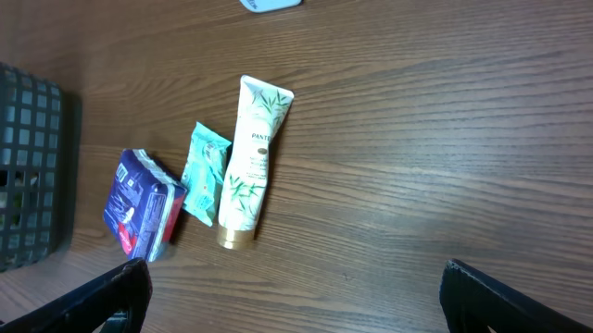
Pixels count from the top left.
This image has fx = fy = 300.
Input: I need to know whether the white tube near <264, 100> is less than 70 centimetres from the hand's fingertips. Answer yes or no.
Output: Yes.
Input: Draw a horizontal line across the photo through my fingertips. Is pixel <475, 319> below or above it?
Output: Below.
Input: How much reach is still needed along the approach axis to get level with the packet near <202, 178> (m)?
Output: 0.306 metres.
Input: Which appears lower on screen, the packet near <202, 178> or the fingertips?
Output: The fingertips.
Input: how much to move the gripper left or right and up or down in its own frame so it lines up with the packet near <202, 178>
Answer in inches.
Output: 5.2 inches left, then 4.8 inches down.
